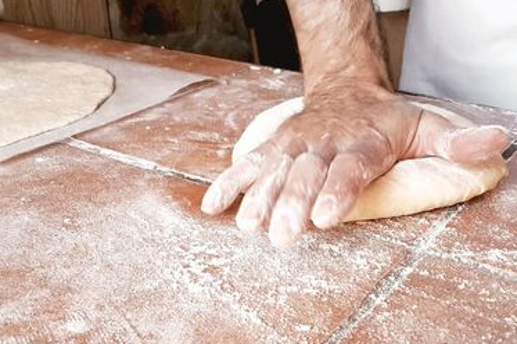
[request] How far from the camera would you say the dough at [401, 178] is? Answer in a sentence.
[reply] Looking through the camera, the dough at [401, 178] is about 69.5 centimetres away.
[request] The dough at [401, 178] — real length? Answer in a sentence.
[reply] At its longest, the dough at [401, 178] measures roughly 17.0 centimetres.
